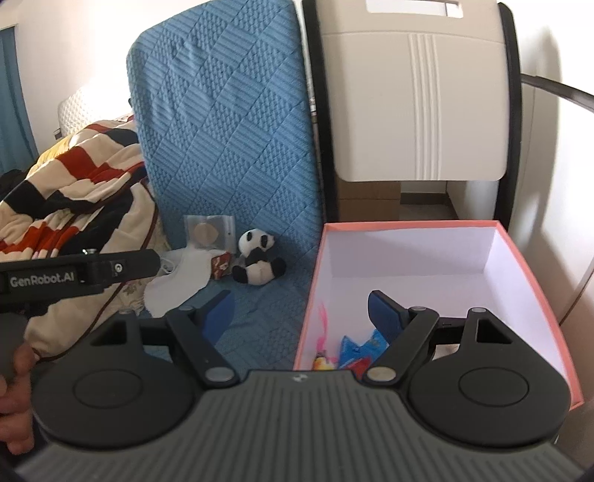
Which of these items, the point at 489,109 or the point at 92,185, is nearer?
the point at 489,109

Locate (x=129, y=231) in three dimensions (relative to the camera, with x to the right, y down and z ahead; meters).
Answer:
(-0.351, 0.009, 0.478)

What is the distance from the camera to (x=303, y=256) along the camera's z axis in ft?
1.674

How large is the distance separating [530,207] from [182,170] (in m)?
0.748

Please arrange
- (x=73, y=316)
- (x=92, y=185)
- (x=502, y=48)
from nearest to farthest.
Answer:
1. (x=502, y=48)
2. (x=73, y=316)
3. (x=92, y=185)

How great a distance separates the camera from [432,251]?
43.4 cm

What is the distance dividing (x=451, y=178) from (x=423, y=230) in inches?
3.78

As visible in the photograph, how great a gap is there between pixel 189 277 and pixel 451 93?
59.0cm

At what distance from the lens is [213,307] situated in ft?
0.336

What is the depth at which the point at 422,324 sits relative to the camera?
0.077 m

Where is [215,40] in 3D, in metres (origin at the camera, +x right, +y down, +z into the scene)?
(-0.143, -0.304, 0.358)

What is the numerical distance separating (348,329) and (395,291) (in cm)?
11.2

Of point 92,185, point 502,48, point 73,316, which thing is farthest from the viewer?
point 92,185

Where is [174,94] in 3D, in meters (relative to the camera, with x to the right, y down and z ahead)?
(-0.231, -0.239, 0.417)

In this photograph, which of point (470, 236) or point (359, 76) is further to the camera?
point (470, 236)

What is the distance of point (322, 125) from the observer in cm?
38.9

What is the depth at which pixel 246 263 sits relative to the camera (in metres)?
0.506

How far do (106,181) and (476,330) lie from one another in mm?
742

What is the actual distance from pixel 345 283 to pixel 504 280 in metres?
0.282

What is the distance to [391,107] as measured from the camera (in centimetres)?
36.2

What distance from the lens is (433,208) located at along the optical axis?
48.83 inches

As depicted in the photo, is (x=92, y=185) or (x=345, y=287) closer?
(x=345, y=287)

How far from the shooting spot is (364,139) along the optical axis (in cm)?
39.3
